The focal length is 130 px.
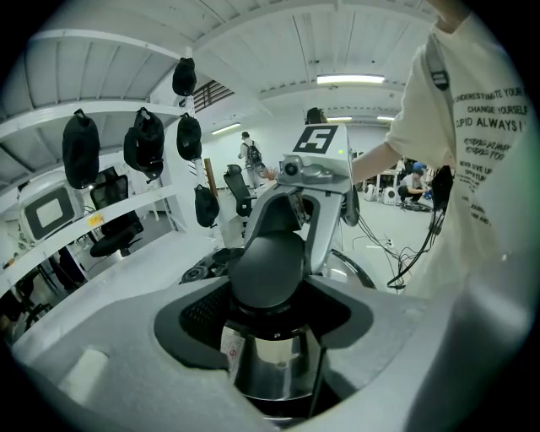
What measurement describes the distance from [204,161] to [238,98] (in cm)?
211.5

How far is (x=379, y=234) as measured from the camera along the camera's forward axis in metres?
1.518

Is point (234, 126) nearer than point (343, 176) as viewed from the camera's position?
No

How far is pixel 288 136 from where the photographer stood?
3.756 metres

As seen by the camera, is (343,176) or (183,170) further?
(183,170)

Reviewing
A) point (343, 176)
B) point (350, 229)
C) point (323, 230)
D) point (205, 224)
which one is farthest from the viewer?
point (350, 229)

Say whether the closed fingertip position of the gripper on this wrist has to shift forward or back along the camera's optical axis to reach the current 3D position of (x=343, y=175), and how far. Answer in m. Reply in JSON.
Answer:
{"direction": "forward", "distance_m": 0.027}

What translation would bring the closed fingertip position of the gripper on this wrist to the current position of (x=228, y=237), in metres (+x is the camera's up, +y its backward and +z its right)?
(-0.311, -1.781, -0.591)

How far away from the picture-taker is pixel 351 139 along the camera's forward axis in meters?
3.844

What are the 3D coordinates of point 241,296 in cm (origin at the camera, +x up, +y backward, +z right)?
(-5.4, -7.4, -1.6)

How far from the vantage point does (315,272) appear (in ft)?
0.320

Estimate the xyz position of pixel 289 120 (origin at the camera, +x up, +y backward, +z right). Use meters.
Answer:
(3.039, -3.560, 0.762)

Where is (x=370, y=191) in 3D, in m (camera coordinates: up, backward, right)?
(0.566, -2.636, 2.602)

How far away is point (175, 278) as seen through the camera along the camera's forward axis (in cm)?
53.8

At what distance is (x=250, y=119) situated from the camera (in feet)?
12.443

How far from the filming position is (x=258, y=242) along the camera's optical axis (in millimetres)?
127

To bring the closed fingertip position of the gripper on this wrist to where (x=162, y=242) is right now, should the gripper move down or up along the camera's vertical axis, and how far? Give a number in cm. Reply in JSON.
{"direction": "down", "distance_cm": 18.4}

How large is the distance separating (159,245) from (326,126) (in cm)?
120.1

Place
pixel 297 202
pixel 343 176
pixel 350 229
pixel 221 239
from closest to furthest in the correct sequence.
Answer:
pixel 343 176 < pixel 297 202 < pixel 221 239 < pixel 350 229

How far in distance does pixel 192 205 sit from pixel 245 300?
121.6 cm

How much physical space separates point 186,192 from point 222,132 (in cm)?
432.9

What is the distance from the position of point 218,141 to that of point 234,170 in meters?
3.443

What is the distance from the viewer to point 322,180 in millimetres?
142

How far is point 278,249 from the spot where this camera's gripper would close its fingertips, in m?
0.022

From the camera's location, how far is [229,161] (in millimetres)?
4471

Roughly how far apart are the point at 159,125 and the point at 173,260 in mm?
720

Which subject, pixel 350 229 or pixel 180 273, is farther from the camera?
pixel 350 229
